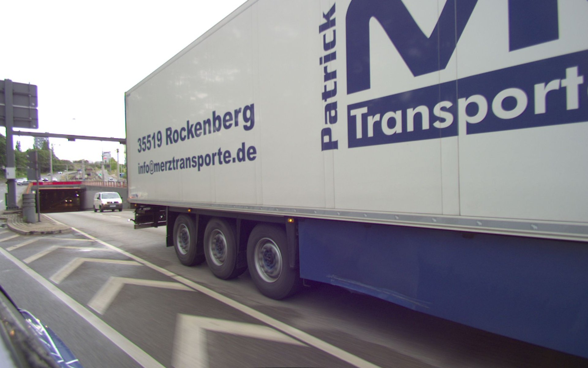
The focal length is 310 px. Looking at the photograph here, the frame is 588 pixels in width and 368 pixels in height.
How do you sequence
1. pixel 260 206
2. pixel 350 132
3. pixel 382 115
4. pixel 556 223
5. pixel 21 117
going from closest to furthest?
1. pixel 556 223
2. pixel 382 115
3. pixel 350 132
4. pixel 260 206
5. pixel 21 117

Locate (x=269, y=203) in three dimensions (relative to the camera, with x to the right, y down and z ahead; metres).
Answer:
(-0.26, 0.26, 3.93)

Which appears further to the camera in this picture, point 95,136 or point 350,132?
point 95,136

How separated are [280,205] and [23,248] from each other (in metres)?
8.38

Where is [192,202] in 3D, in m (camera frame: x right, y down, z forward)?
(-1.74, 0.34, 5.44)

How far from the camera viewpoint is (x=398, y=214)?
8.60 feet

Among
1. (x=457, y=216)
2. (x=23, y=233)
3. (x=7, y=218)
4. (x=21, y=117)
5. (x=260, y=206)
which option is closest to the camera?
(x=457, y=216)

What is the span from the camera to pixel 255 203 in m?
4.13

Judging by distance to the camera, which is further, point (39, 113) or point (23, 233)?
point (39, 113)

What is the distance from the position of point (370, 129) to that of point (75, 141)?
2614cm

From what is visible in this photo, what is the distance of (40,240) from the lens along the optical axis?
9552 millimetres

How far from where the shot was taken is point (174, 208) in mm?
6074

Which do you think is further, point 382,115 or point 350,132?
point 350,132

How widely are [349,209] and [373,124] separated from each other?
802 mm

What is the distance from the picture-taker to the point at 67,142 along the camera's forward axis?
22.5 metres

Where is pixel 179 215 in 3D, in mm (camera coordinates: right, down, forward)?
(-2238, 635, 6234)

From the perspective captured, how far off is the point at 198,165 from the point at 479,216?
169 inches

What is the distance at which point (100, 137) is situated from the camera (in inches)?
925

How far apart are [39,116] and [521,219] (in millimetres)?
27727

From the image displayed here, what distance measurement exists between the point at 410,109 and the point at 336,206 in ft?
3.62

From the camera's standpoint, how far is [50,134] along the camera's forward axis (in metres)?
21.3

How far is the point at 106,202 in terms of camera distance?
30545 millimetres

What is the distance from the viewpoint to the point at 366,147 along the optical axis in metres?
2.90
